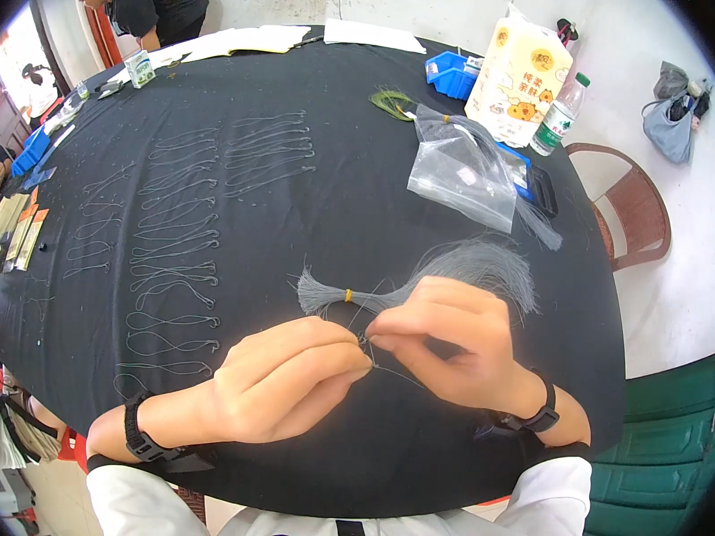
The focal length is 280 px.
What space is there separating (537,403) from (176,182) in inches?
20.04

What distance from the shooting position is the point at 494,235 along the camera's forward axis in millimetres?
360

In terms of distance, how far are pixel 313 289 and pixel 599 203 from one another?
1175 millimetres

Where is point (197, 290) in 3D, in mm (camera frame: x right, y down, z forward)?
(-181, 25, 272)

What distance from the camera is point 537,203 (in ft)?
1.266

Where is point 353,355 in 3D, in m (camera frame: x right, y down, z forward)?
(-0.002, 0.040, 0.123)

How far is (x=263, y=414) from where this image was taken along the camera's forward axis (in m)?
0.115

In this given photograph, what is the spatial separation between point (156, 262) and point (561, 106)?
0.720 meters

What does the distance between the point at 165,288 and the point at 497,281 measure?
0.415 meters

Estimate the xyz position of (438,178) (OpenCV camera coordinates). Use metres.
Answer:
(0.109, -0.120, 0.341)

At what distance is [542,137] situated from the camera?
42.7 centimetres

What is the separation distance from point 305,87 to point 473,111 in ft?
1.076

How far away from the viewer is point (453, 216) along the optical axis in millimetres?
363

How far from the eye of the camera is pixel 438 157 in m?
0.342

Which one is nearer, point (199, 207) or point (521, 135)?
point (199, 207)

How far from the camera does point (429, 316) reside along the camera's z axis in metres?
0.133

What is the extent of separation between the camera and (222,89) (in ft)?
1.408

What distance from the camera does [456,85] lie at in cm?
45.5

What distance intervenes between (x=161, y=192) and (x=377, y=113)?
1.246ft
